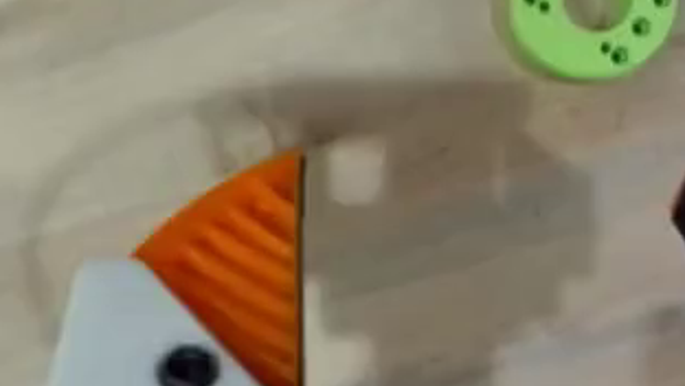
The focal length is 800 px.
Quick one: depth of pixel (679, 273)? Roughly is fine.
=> Roughly 18 in.
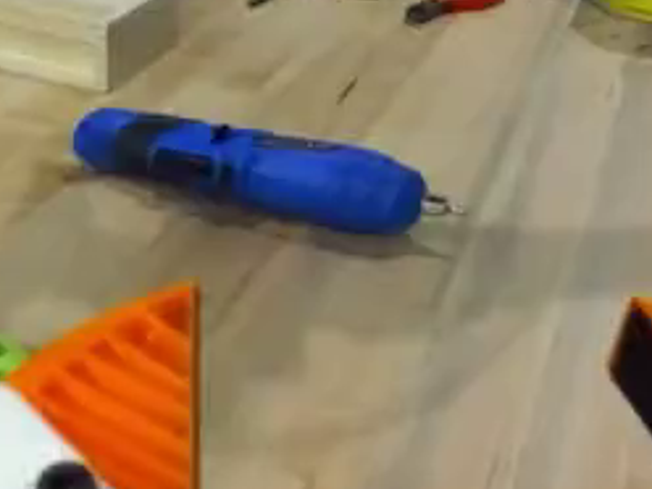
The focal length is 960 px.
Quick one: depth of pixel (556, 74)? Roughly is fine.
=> Roughly 30 in.
